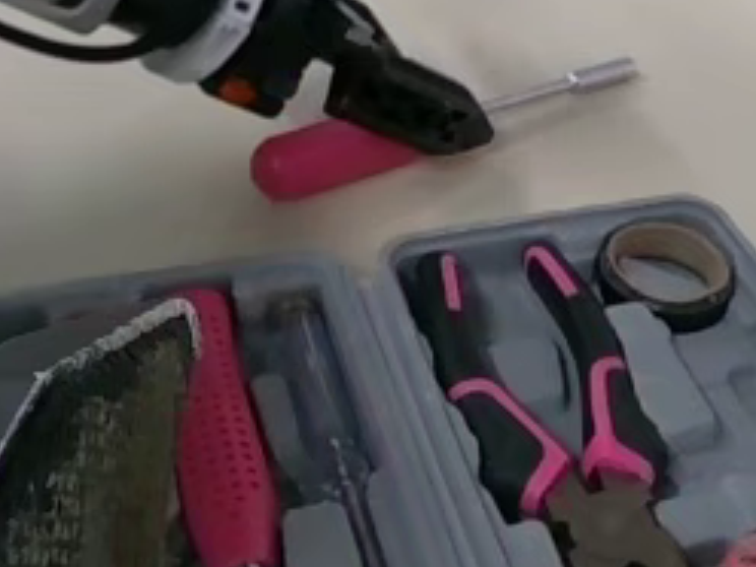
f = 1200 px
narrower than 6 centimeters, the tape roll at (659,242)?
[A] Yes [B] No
A

